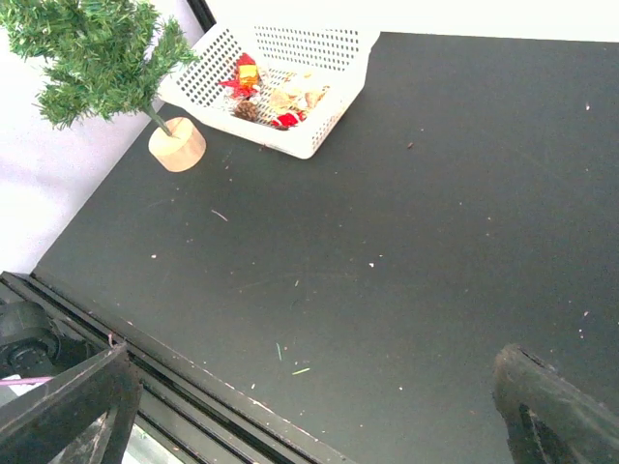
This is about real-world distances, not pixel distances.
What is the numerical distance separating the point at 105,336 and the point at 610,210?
0.728 meters

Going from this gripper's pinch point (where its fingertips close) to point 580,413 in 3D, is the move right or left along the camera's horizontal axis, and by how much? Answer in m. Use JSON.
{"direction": "right", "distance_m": 0.045}

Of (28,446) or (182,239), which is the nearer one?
(28,446)

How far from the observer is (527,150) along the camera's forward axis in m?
0.531

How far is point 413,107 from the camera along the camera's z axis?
0.631m

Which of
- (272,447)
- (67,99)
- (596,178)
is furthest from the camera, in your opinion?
(67,99)

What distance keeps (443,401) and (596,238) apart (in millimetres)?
268

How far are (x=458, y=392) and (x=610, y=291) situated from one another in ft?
0.668

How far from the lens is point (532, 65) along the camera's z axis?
23.70 inches

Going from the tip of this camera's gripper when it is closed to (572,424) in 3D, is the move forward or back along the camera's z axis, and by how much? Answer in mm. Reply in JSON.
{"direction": "back", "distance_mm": 29}

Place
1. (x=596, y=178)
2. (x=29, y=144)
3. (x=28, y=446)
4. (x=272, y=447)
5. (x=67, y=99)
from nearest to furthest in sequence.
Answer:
(x=28, y=446) < (x=272, y=447) < (x=596, y=178) < (x=67, y=99) < (x=29, y=144)

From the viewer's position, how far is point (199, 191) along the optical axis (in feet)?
2.232

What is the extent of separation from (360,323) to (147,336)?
32.1cm

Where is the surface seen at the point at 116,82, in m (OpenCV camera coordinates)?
(-0.278, -0.222, 0.552)

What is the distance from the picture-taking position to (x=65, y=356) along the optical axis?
0.525 m

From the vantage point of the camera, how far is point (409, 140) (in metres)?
0.600

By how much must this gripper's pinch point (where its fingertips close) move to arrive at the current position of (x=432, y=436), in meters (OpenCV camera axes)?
(0.133, 0.183, 0.304)

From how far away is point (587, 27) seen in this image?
0.582 meters

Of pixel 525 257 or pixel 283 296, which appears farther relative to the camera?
pixel 283 296

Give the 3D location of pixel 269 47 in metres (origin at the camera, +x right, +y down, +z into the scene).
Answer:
(-0.074, -0.378, 0.767)

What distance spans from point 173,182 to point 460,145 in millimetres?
506

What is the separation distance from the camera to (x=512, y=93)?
0.587 meters

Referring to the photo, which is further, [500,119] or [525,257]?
[500,119]

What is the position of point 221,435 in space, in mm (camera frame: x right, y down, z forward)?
(-103, 249, 462)

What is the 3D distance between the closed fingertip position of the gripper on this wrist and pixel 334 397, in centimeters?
38.8

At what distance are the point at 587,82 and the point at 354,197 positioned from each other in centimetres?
38.4

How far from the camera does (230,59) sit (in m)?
0.772
